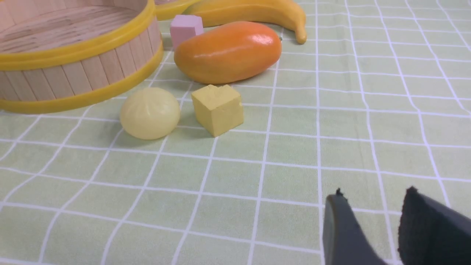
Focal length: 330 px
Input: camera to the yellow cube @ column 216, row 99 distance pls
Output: 315 millimeters or so.
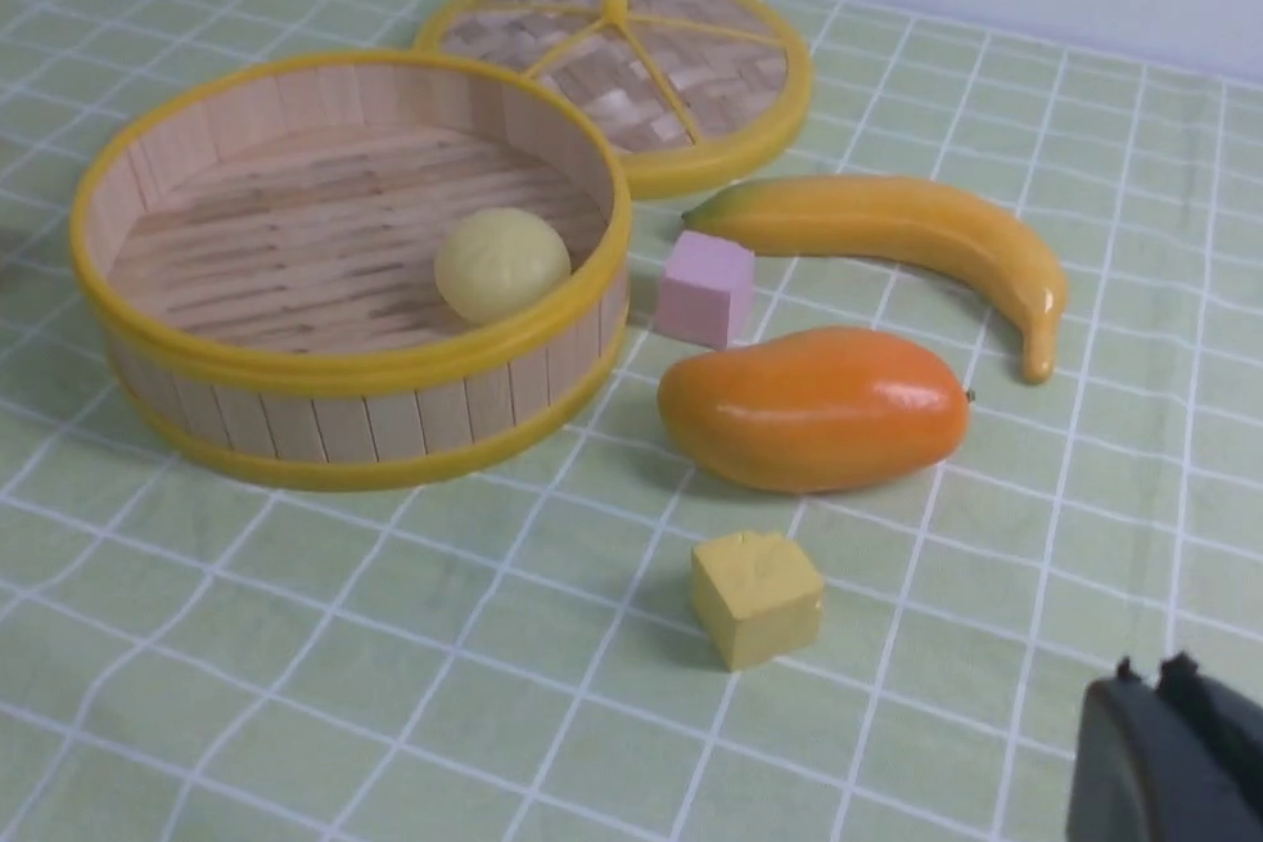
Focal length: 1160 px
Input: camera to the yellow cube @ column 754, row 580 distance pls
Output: 404 millimeters or so.
